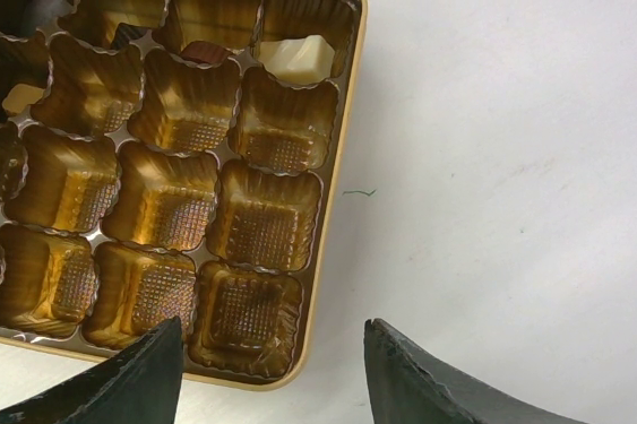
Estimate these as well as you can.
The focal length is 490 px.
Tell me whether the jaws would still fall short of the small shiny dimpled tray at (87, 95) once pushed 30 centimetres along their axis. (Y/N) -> N
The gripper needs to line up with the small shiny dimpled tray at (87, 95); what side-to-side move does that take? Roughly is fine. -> left: 9 centimetres
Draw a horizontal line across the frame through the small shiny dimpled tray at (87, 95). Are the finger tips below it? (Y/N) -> Y
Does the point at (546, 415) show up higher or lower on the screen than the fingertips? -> lower
